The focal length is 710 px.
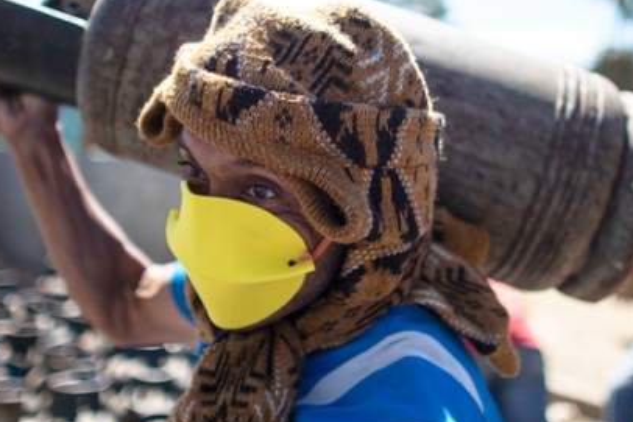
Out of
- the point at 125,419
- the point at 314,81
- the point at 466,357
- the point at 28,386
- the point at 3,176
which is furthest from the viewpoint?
the point at 3,176

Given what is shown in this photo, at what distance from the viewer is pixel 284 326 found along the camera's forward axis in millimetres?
1194

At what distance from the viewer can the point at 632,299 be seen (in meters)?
8.76

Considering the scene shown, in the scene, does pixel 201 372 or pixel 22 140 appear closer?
pixel 201 372

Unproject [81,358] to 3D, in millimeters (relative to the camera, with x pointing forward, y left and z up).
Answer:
(4140, 1329, -836)

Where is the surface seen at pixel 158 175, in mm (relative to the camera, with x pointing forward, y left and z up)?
(7757, 1712, 396)

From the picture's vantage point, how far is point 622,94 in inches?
60.0

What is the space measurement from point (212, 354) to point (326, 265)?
0.24 m

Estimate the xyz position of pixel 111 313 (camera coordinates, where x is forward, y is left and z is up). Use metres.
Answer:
(1.82, 0.51, -0.26)

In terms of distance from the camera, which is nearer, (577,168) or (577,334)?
(577,168)

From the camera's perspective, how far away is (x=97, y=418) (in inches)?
134

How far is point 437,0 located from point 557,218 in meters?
37.9

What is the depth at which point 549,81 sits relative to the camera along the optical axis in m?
1.43

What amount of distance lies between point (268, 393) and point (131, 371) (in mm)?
3057

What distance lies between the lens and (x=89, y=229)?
187 centimetres

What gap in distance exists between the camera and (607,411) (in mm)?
4373

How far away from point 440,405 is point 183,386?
9.20ft

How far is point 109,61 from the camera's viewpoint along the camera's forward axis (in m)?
1.46

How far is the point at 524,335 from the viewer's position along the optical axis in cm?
365

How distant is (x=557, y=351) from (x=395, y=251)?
21.3 feet

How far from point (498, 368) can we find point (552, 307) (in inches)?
298

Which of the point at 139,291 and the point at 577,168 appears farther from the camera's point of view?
the point at 139,291

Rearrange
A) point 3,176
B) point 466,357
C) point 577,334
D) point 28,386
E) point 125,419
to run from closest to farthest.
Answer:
1. point 466,357
2. point 125,419
3. point 28,386
4. point 577,334
5. point 3,176
